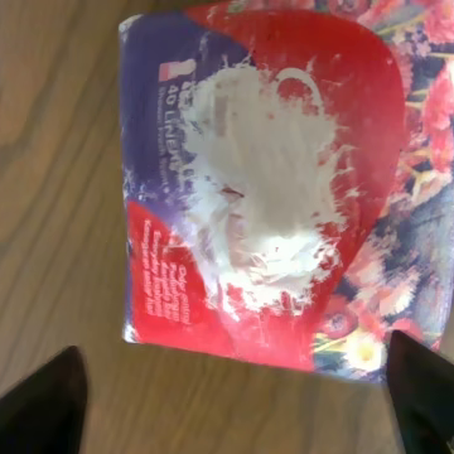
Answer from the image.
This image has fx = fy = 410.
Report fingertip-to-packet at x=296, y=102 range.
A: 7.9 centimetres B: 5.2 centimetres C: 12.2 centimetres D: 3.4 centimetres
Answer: A
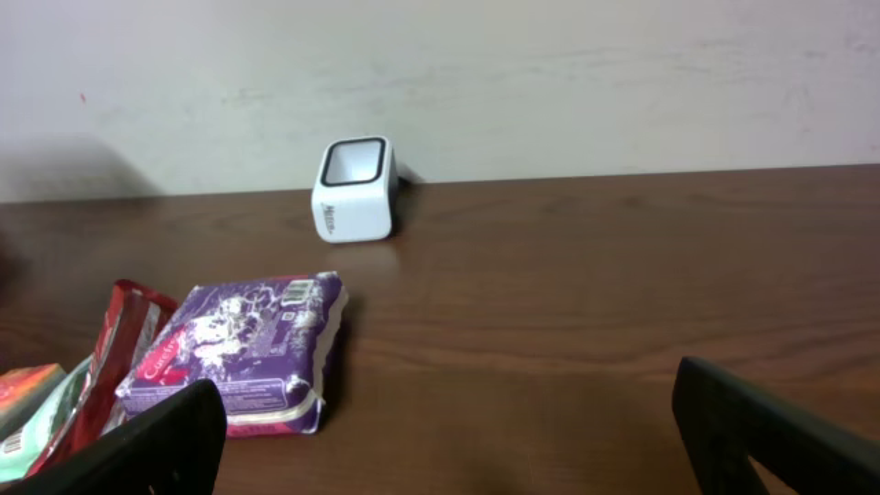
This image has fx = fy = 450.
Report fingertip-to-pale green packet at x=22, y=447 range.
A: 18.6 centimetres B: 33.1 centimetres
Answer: B
